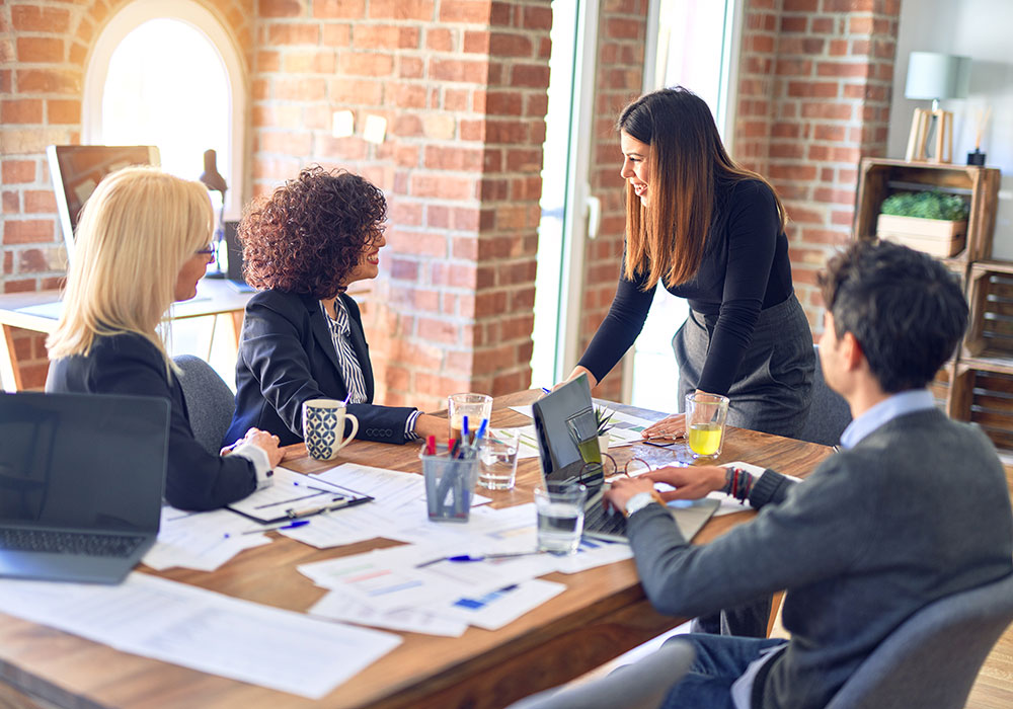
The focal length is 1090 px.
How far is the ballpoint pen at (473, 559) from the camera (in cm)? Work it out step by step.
Opposite edges: (419, 564), (546, 552)
True size across the view ~ 17.8 cm
Apparent size = sqrt((546 - 419)**2 + (564 - 552)**2) = 128 px
Distance from the camera = focal length * true size / apparent size = 1090 * 17.8 / 128 = 151.6 cm
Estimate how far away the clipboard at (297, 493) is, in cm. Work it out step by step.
Opposite edges: (227, 507), (368, 497)
True size across the view ~ 22.4 cm
Apparent size = sqrt((368 - 227)**2 + (507 - 497)**2) = 141 px
Distance from the camera = focal length * true size / apparent size = 1090 * 22.4 / 141 = 173.2 cm
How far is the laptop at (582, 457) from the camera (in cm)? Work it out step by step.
Opposite edges: (548, 393), (688, 539)
True size across the view ~ 34.5 cm
Apparent size = sqrt((688 - 548)**2 + (539 - 393)**2) = 202 px
Distance from the camera = focal length * true size / apparent size = 1090 * 34.5 / 202 = 186.2 cm
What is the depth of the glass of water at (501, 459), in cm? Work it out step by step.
Opposite edges: (500, 430), (494, 490)
True size across the view ~ 10.5 cm
Apparent size = sqrt((500 - 494)**2 + (490 - 430)**2) = 60 px
Distance from the camera = focal length * true size / apparent size = 1090 * 10.5 / 60 = 190.8 cm
